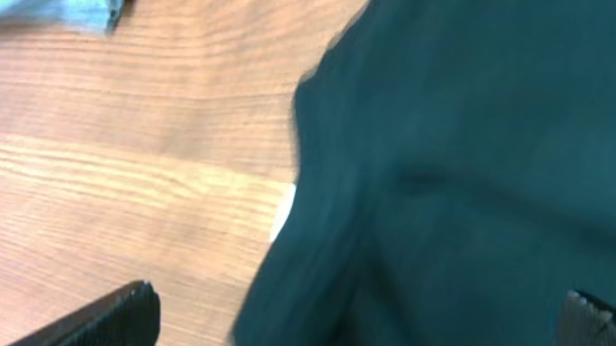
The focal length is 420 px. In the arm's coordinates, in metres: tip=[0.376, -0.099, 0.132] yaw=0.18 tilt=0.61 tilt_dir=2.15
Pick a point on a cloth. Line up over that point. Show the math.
Cloth: at (533, 105)
Spot straight below the gripper: (426, 245)
Error right in the picture: about 0.055 m
Error up in the picture: about 0.072 m
Picture right, in the arm's axes = (cos(yaw), sin(yaw)) = (cos(0.18), sin(0.18)) = (0.984, 0.179)
Picture up, in the arm's axes = (-sin(yaw), cos(yaw)) = (-0.179, 0.984)
Move = error right * picture right + error up * picture up = 0.055 * (0.984, 0.179) + 0.072 * (-0.179, 0.984) = (0.041, 0.081) m
Goal = tip + move = (0.376, -0.099) + (0.041, 0.081) = (0.417, -0.018) m
Distance to move = sqrt(0.041^2 + 0.081^2) = 0.091 m
Lined up before moving (within 0.02 m)? 0.091 >= 0.02, so no
